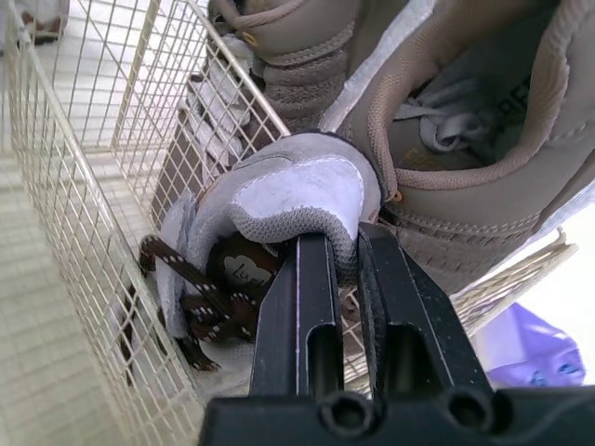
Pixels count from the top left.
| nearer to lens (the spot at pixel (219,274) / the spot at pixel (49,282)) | the spot at pixel (219,274) |
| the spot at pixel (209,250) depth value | 10.6 centimetres |
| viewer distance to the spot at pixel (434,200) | 11.6 centimetres |
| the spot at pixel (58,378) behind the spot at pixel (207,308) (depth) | 11.6 centimetres |
